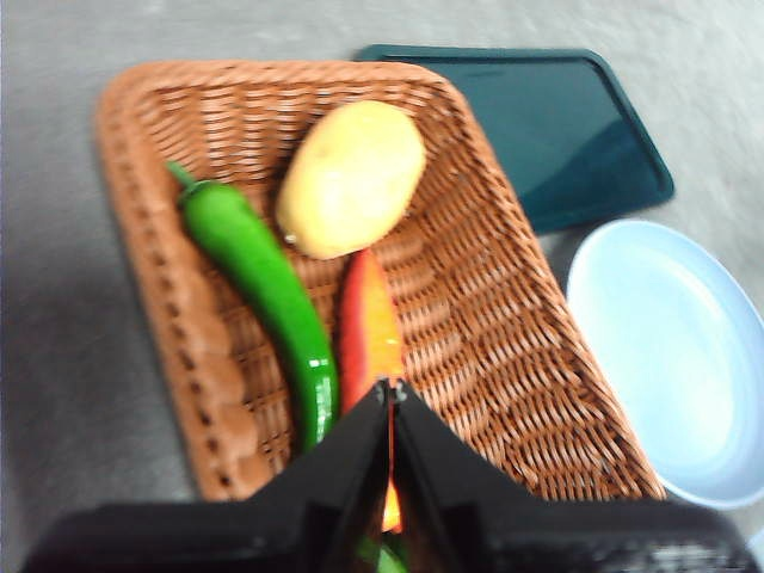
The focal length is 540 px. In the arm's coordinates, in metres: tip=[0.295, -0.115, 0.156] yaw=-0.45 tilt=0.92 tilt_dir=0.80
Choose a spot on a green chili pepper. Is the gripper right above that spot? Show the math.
Green chili pepper: at (270, 297)
Going straight down, the gripper lands at: (273, 483)
Offset right in the picture ≈ -0.017 m
Offset up in the picture ≈ 0.074 m
Picture right, in the arm's axes = (cos(yaw), sin(yaw)) = (cos(-0.45), sin(-0.45)) = (0.900, -0.435)
Picture up, in the arm's axes = (-sin(yaw), cos(yaw)) = (0.435, 0.900)
Move = offset right * picture right + offset up * picture up = -0.017 * (0.900, -0.435) + 0.074 * (0.435, 0.900) = (0.017, 0.074) m
Goal = tip + move = (0.295, -0.115) + (0.017, 0.074) = (0.312, -0.041) m
Distance to move = sqrt(0.017^2 + 0.074^2) = 0.076 m
Lined up (within 0.02 m)? 0.076 >= 0.02, so no
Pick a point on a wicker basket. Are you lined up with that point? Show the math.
Wicker basket: at (500, 322)
Going straight down, the gripper lands at: (273, 483)
Offset right in the picture ≈ 0.112 m
Offset up in the picture ≈ 0.086 m
Picture right, in the arm's axes = (cos(yaw), sin(yaw)) = (cos(-0.45), sin(-0.45)) = (0.900, -0.435)
Picture up, in the arm's axes = (-sin(yaw), cos(yaw)) = (0.435, 0.900)
Move = offset right * picture right + offset up * picture up = 0.112 * (0.900, -0.435) + 0.086 * (0.435, 0.900) = (0.138, 0.029) m
Goal = tip + move = (0.295, -0.115) + (0.138, 0.029) = (0.433, -0.086) m
Distance to move = sqrt(0.138^2 + 0.029^2) = 0.141 m
Lined up (within 0.02 m)? 0.141 >= 0.02, so no
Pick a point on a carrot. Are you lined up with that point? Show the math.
Carrot: at (371, 328)
Going straight down, the gripper lands at: (273, 483)
Offset right in the picture ≈ 0.033 m
Offset up in the picture ≈ 0.067 m
Picture right, in the arm's axes = (cos(yaw), sin(yaw)) = (cos(-0.45), sin(-0.45)) = (0.900, -0.435)
Picture up, in the arm's axes = (-sin(yaw), cos(yaw)) = (0.435, 0.900)
Move = offset right * picture right + offset up * picture up = 0.033 * (0.900, -0.435) + 0.067 * (0.435, 0.900) = (0.059, 0.046) m
Goal = tip + move = (0.295, -0.115) + (0.059, 0.046) = (0.354, -0.069) m
Distance to move = sqrt(0.059^2 + 0.046^2) = 0.075 m
Lined up (within 0.02 m)? 0.075 >= 0.02, so no
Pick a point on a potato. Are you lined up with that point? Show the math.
Potato: at (351, 176)
Going straight down, the gripper lands at: (273, 483)
Offset right in the picture ≈ 0.010 m
Offset up in the picture ≈ 0.127 m
Picture right, in the arm's axes = (cos(yaw), sin(yaw)) = (cos(-0.45), sin(-0.45)) = (0.900, -0.435)
Picture up, in the arm's axes = (-sin(yaw), cos(yaw)) = (0.435, 0.900)
Move = offset right * picture right + offset up * picture up = 0.010 * (0.900, -0.435) + 0.127 * (0.435, 0.900) = (0.064, 0.110) m
Goal = tip + move = (0.295, -0.115) + (0.064, 0.110) = (0.359, -0.005) m
Distance to move = sqrt(0.064^2 + 0.110^2) = 0.127 m
Lined up (within 0.02 m)? 0.127 >= 0.02, so no
